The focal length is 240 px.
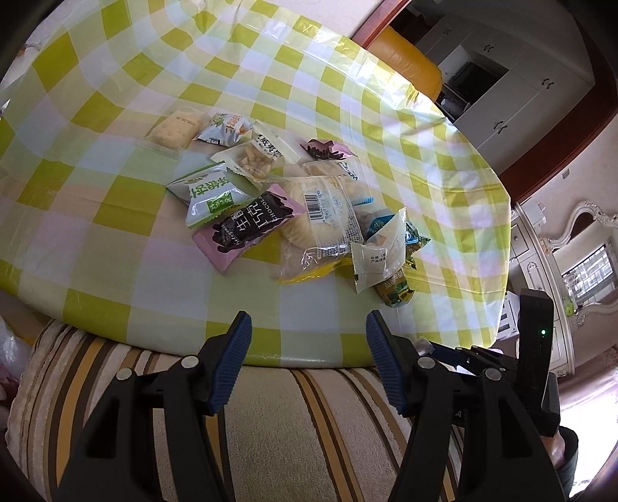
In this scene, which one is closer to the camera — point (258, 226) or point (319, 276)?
point (258, 226)

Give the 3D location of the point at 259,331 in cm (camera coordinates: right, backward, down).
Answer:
(-3.7, -16.8, 5.5)

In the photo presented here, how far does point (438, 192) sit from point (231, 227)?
0.491m

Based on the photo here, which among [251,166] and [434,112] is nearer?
[251,166]

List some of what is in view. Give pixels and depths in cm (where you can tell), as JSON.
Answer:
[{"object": "pink chocolate packet", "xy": [247, 228], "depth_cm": 16.7}, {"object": "orange seat", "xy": [406, 58]}, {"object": "yellow-checked tablecloth", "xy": [97, 239]}, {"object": "green-and-white packet", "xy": [211, 193], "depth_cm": 16.4}]

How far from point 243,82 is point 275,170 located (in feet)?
0.757

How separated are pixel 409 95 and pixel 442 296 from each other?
54.0 centimetres

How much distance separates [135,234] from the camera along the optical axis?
14.8 centimetres

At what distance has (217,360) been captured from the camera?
2.99 inches

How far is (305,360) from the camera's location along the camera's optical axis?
0.175 m

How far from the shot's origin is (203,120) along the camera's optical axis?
21.9 centimetres

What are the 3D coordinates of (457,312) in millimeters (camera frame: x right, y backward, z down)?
(238, -326, 89)

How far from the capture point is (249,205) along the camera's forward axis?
17.0 centimetres

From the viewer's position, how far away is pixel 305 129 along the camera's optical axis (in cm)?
34.4

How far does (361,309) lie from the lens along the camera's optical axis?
0.746 ft

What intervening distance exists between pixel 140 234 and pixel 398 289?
24.7cm

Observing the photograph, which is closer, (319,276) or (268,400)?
(268,400)

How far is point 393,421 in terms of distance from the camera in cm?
13.6
